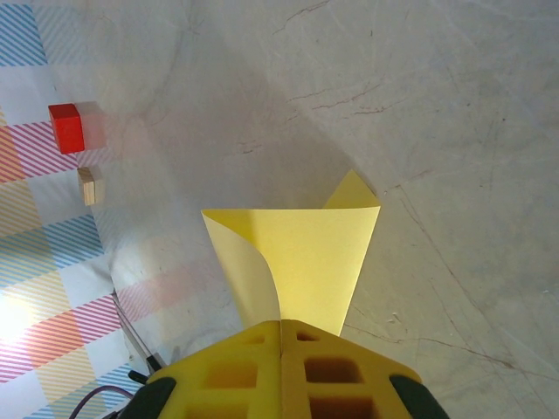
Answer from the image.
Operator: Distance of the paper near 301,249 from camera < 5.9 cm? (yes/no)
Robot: no
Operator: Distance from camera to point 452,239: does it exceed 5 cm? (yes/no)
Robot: yes
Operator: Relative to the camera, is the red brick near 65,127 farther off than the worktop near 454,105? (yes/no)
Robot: yes
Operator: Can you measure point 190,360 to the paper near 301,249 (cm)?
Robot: around 6.1 cm
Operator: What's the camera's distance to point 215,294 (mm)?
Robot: around 251 mm
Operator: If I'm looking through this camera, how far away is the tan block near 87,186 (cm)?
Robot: around 49.6 cm
